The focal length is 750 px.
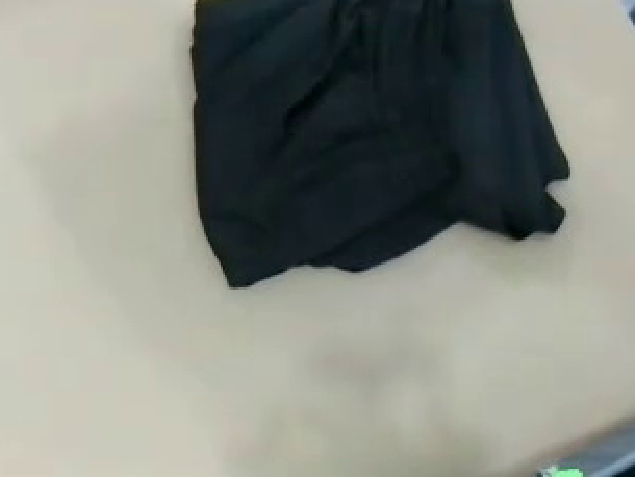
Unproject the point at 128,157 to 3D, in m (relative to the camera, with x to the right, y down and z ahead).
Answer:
(-0.135, -0.059, 0.529)

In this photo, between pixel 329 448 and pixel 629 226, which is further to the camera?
pixel 629 226

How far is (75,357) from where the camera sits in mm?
499

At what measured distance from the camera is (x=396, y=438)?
48.6cm

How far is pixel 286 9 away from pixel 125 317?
0.783 feet

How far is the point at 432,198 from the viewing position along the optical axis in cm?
49.4

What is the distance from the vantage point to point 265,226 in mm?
488

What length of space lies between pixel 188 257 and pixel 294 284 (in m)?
0.075

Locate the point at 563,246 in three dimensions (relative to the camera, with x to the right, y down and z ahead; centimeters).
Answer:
(17.2, 0.4, 51.5)

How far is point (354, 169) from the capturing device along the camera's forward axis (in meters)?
0.485

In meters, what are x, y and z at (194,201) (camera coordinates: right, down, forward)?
(-0.085, -0.027, 0.521)

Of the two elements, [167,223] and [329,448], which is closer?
[329,448]

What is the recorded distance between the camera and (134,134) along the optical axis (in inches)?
20.97

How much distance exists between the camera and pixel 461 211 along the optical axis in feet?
1.630

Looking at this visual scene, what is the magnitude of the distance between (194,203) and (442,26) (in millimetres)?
214

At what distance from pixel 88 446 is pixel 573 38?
1.524 feet

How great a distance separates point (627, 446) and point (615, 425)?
0.102 m

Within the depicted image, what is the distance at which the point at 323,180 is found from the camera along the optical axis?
484 millimetres

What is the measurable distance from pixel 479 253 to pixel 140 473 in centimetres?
27.5

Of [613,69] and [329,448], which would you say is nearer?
[329,448]

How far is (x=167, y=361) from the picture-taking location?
498mm
